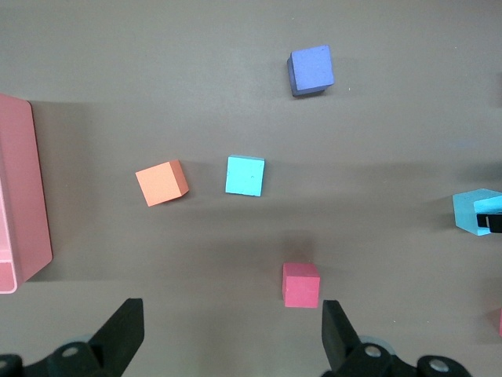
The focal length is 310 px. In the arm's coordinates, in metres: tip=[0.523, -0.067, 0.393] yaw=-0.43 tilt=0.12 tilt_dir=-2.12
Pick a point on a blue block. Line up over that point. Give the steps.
Blue block: at (245, 170)
Where the gripper would land: (249, 187)
Error right in the image ≈ -0.007 m
Error up in the image ≈ 0.028 m
Image right, in the arm's axes = (cos(yaw), sin(yaw)) = (cos(-0.43), sin(-0.43)) = (0.909, -0.417)
Image up, in the arm's axes = (-sin(yaw), cos(yaw)) = (0.417, 0.909)
Move = error right × image right + error up × image up = -0.007 × (0.909, -0.417) + 0.028 × (0.417, 0.909) = (0.005, 0.028) m
Target = tip + move = (0.523, -0.067) + (0.005, 0.028) = (0.528, -0.039) m
Distance to move = √(0.005² + 0.028²) = 0.028 m
Already lined up (within 0.02 m)? 0.028 ≥ 0.02, so no
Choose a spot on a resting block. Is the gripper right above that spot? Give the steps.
Resting block: at (300, 276)
Where the gripper would land: (249, 187)
Error right in the image ≈ 0.085 m
Error up in the image ≈ -0.159 m
Image right, in the arm's axes = (cos(yaw), sin(yaw)) = (cos(-0.43), sin(-0.43)) = (0.909, -0.417)
Image up, in the arm's axes = (-sin(yaw), cos(yaw)) = (0.417, 0.909)
Move = error right × image right + error up × image up = 0.085 × (0.909, -0.417) + (-0.159) × (0.417, 0.909) = (0.011, -0.180) m
Target = tip + move = (0.523, -0.067) + (0.011, -0.180) = (0.534, -0.247) m
Distance to move = √(0.011² + (-0.180)²) = 0.180 m
Lined up (within 0.02 m)? 0.180 ≥ 0.02, so no
